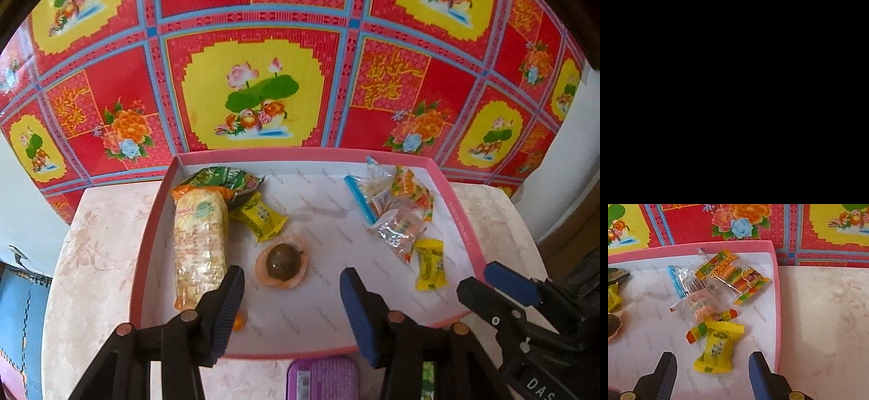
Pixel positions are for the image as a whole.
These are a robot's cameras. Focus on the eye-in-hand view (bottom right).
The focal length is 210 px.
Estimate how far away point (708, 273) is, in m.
0.21
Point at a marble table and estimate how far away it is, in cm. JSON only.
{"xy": [850, 347], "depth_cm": 15.1}
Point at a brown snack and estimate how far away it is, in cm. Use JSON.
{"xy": [611, 327], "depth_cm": 20.7}
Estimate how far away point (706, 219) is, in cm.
21.2
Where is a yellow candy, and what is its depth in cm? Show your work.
Location: (718, 349)
Edges: (712, 374), (726, 321)
Apparent size = √((726 - 712)² + (374 - 321)²) = 55 px
Real size ≈ 4.5 cm
Distance from the camera = focal length · real size / apparent size = 210 · 4.5 / 55 = 17.2 cm
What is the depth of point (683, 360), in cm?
18.0
